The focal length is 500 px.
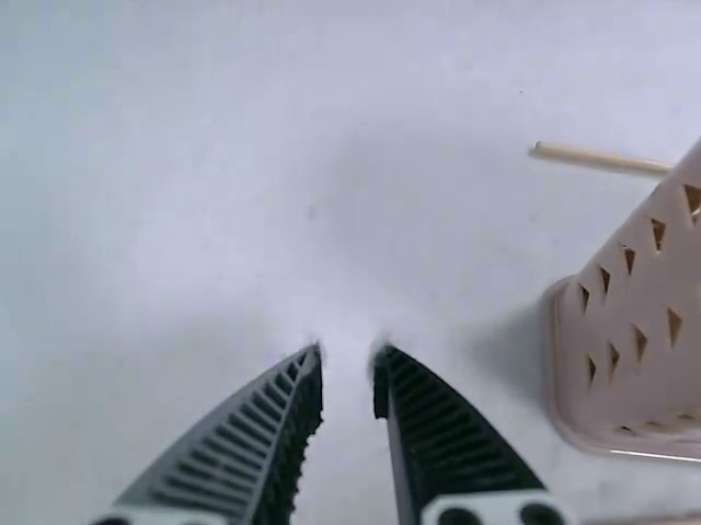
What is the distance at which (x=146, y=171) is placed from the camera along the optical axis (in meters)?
0.23

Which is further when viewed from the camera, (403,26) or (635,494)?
(403,26)

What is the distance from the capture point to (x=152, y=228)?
0.718 ft

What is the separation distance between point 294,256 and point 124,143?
0.317ft

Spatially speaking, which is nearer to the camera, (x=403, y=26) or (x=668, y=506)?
(x=668, y=506)

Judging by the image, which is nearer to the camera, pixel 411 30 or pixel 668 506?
pixel 668 506

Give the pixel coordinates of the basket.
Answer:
[635, 317]

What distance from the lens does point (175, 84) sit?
0.24 meters

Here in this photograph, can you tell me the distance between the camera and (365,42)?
258 mm

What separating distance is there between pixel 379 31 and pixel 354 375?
177 mm

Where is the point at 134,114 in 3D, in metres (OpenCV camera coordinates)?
(-0.097, -0.067, 0.237)

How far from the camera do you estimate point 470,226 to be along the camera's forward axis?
0.22 metres

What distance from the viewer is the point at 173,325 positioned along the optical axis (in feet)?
0.67

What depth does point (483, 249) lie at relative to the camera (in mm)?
219

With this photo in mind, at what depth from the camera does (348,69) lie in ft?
0.82

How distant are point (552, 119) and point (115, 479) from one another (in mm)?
246

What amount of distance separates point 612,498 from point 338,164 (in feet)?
0.57

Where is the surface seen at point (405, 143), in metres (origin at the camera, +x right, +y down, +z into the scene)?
(0.032, -0.053, 0.237)
